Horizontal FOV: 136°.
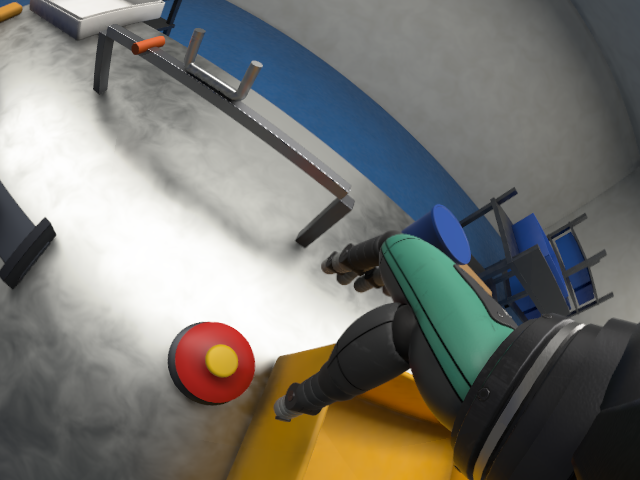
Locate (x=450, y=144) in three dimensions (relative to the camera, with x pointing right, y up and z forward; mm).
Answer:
(2110, 1544, 3835)

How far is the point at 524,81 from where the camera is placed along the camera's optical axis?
2.657 m

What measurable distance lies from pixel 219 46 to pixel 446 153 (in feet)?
11.995

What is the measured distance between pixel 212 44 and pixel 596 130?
568.0 centimetres

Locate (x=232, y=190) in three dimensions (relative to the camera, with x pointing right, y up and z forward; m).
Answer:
(-0.150, 0.085, 0.443)

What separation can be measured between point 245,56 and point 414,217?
8.117 ft

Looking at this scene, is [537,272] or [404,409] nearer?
[404,409]

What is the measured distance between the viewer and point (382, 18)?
110.24 inches

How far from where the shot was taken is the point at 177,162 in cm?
40.1

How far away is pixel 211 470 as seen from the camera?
22.6cm

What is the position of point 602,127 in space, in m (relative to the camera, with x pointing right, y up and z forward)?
(4.652, 1.853, 2.393)

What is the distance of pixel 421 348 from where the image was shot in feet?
0.255

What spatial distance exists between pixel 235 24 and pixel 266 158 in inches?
140.14

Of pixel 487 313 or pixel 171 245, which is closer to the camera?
pixel 487 313

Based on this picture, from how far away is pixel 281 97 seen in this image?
90.30 inches

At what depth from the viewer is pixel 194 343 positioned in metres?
0.259

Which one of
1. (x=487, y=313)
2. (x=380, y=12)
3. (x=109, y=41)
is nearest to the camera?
(x=487, y=313)

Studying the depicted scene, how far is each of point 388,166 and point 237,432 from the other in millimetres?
2900

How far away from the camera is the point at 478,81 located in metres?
2.975

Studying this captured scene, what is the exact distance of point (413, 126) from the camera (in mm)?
3850

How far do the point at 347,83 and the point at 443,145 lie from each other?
1816mm

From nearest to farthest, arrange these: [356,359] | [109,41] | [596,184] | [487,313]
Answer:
[487,313] → [356,359] → [109,41] → [596,184]
